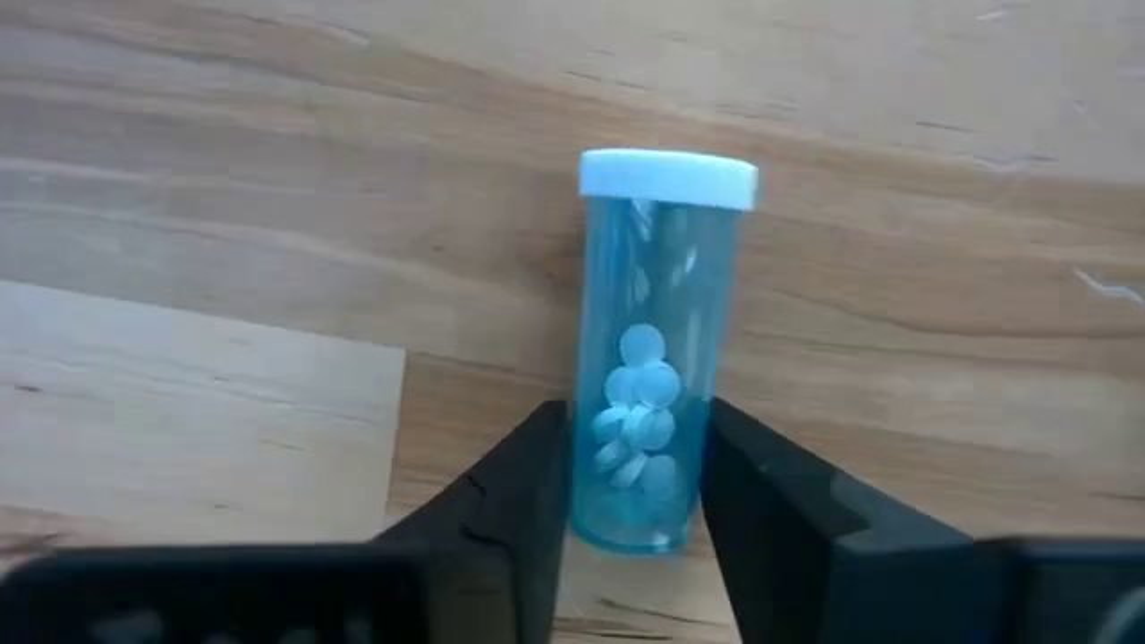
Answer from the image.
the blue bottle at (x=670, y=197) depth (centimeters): 8.2
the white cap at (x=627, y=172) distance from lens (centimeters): 8.2
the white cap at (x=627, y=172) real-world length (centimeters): 2.7
